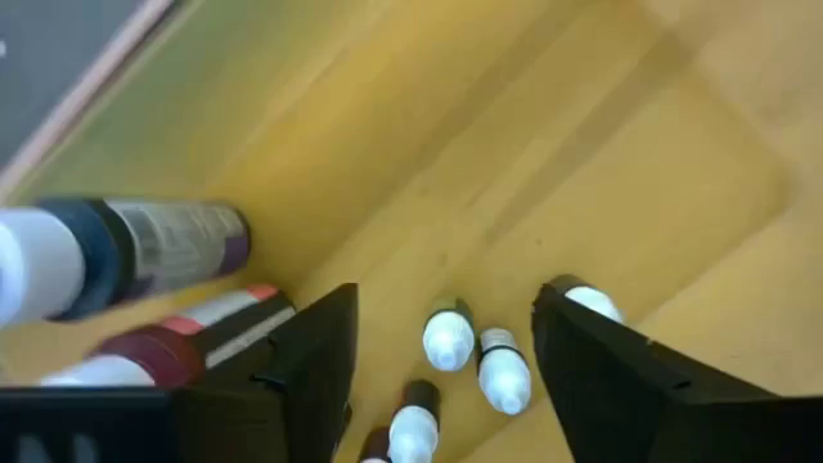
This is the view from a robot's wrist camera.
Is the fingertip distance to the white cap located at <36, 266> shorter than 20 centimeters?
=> Yes.
